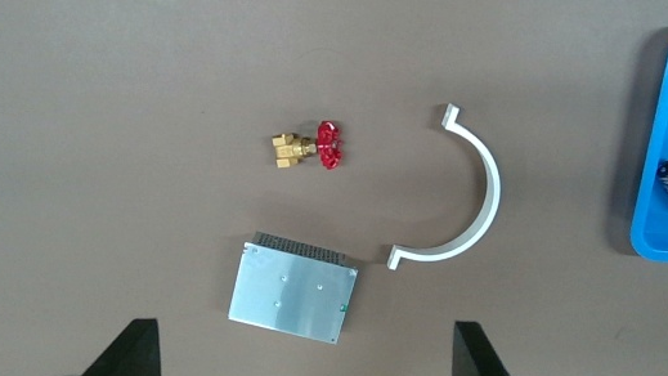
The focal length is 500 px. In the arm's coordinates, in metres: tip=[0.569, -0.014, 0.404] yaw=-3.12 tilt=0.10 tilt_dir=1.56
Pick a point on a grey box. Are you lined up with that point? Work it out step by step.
Grey box: at (295, 286)
Where the gripper would land: (328, 155)
Gap right in the image ≈ -0.041 m
Gap up in the image ≈ -0.151 m
Image right, in the arm's axes = (cos(yaw), sin(yaw)) = (cos(-3.12), sin(-3.12)) = (-1.000, -0.022)
Image up, in the arm's axes = (-sin(yaw), cos(yaw)) = (0.022, -1.000)
Move = gap right × image right + gap up × image up = -0.041 × (-1.000, -0.022) + (-0.151) × (0.022, -1.000) = (0.038, 0.152) m
Target = tip + move = (0.569, -0.014) + (0.038, 0.152) = (0.607, 0.138) m
Distance to move = √(0.038² + 0.152²) = 0.157 m
Lined up (within 0.02 m)? 0.157 ≥ 0.02, so no
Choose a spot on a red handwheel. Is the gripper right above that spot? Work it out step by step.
Red handwheel: at (328, 142)
Where the gripper would land: (328, 155)
Gap right in the image ≈ 0.000 m
Gap up in the image ≈ 0.014 m
Image right, in the arm's axes = (cos(yaw), sin(yaw)) = (cos(-3.12), sin(-3.12)) = (-1.000, -0.022)
Image up, in the arm's axes = (-sin(yaw), cos(yaw)) = (0.022, -1.000)
Move = gap right × image right + gap up × image up = 0.000 × (-1.000, -0.022) + 0.014 × (0.022, -1.000) = (0.000, -0.014) m
Target = tip + move = (0.569, -0.014) + (0.000, -0.014) = (0.569, -0.028) m
Distance to move = √(0.000² + (-0.014)²) = 0.014 m
Lined up (within 0.02 m)? 0.014 < 0.02, so yes
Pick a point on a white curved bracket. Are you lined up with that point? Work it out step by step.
White curved bracket: at (478, 228)
Where the gripper would land: (328, 155)
Gap right in the image ≈ 0.167 m
Gap up in the image ≈ -0.091 m
Image right, in the arm's axes = (cos(yaw), sin(yaw)) = (cos(-3.12), sin(-3.12)) = (-1.000, -0.022)
Image up, in the arm's axes = (-sin(yaw), cos(yaw)) = (0.022, -1.000)
Move = gap right × image right + gap up × image up = 0.167 × (-1.000, -0.022) + (-0.091) × (0.022, -1.000) = (-0.169, 0.087) m
Target = tip + move = (0.569, -0.014) + (-0.169, 0.087) = (0.400, 0.073) m
Distance to move = √((-0.169)² + 0.087²) = 0.190 m
Lined up (within 0.02 m)? 0.190 ≥ 0.02, so no
